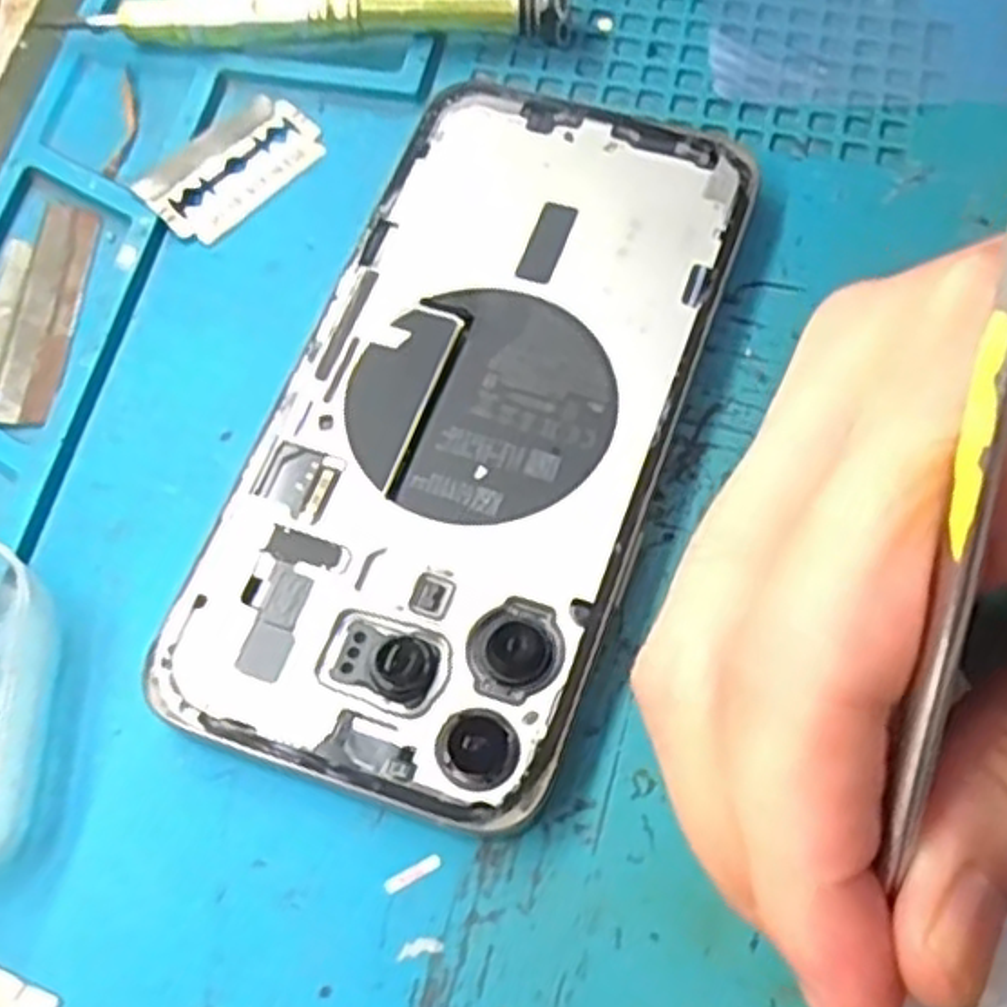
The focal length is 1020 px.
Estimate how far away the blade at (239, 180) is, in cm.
23.1
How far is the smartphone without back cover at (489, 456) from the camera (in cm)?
20.3
